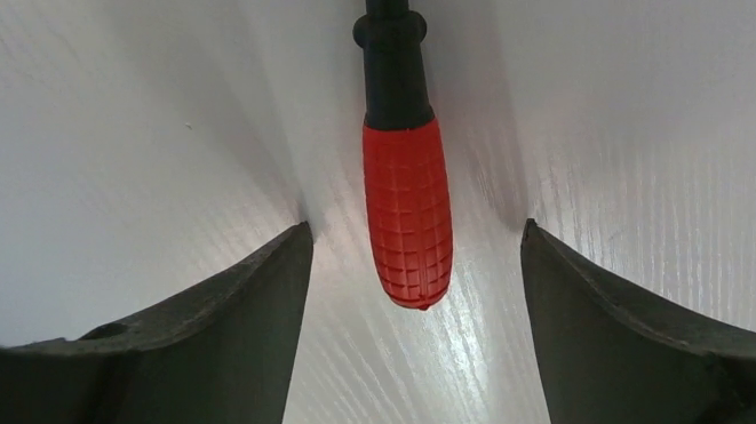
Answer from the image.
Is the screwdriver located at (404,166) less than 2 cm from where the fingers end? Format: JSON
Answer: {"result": false}
